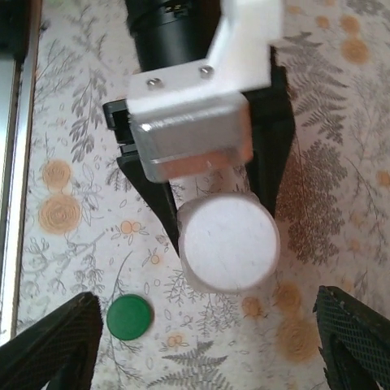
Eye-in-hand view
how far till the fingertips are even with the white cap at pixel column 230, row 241 3 centimetres
